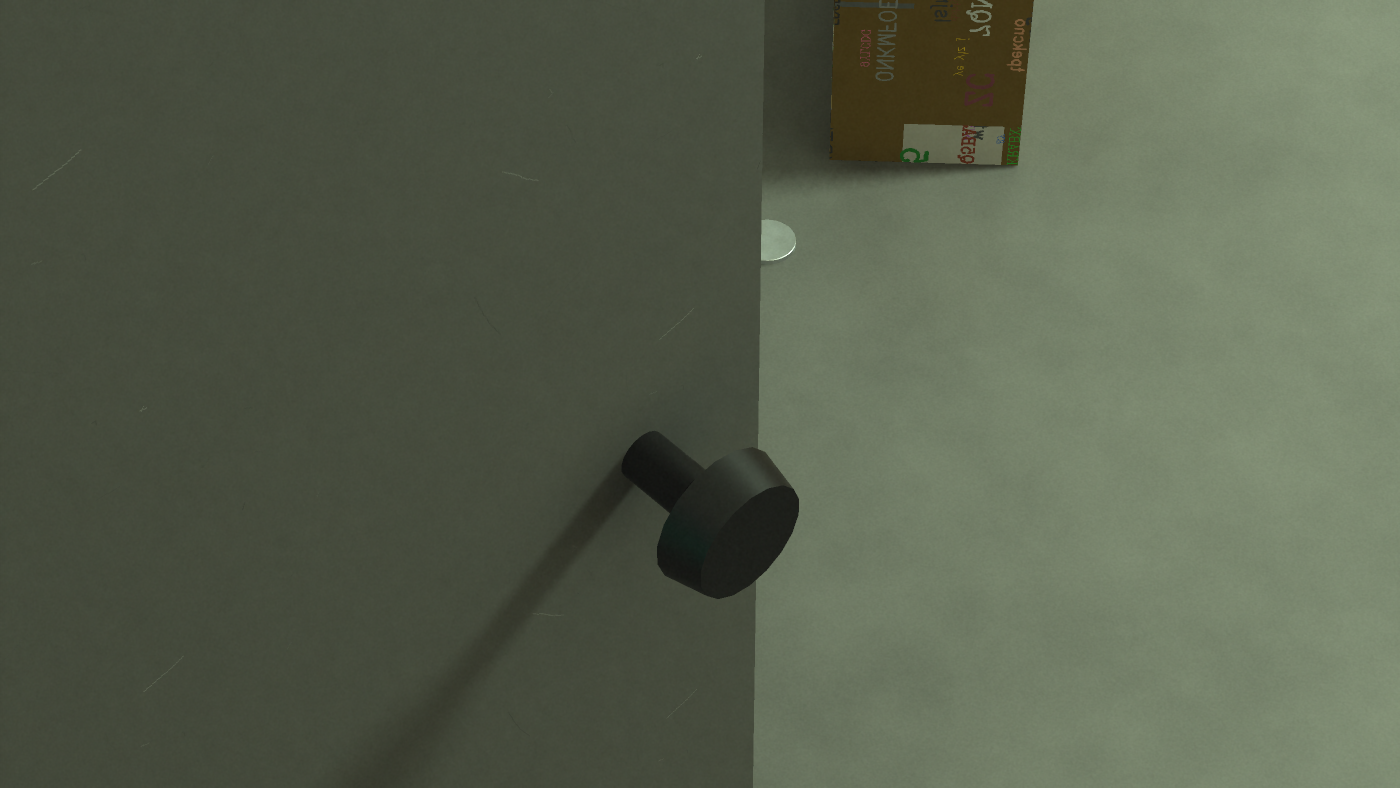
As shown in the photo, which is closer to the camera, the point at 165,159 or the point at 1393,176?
the point at 165,159

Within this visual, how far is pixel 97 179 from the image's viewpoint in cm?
43.1

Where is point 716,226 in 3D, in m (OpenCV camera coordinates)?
(0.003, -0.029, 0.549)

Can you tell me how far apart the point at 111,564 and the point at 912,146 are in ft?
1.882

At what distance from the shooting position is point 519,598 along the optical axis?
57.2 centimetres

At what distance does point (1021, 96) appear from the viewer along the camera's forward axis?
1.005 m

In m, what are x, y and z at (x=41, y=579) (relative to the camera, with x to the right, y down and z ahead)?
(-0.097, 0.027, 0.471)

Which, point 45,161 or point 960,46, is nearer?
point 45,161

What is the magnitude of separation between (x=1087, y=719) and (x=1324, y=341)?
6.46 inches

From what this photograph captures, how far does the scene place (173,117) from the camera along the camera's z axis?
435mm

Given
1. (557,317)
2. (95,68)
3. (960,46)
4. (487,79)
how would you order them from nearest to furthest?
(95,68)
(487,79)
(557,317)
(960,46)

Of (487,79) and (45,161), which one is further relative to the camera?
(487,79)

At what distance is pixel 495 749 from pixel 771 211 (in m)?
0.441

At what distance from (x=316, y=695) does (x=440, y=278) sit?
8.4cm

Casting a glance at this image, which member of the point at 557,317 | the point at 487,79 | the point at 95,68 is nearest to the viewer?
the point at 95,68

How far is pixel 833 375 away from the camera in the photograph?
96.8 centimetres

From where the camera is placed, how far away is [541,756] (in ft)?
2.002

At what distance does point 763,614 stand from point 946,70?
0.642 feet

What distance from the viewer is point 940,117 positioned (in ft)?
3.325

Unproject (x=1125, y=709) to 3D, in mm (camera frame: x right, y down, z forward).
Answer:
(117, 87, 885)

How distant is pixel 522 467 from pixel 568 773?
9.6cm

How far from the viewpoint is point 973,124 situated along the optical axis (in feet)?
3.330

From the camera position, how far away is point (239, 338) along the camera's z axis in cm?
47.3
